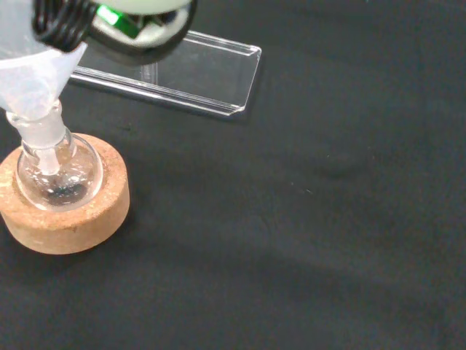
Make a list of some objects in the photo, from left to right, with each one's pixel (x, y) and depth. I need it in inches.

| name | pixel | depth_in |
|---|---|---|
| white plastic funnel | [33, 75] | 7.0 |
| cork ring stand | [83, 228] | 10.6 |
| clear plastic tray | [210, 74] | 16.3 |

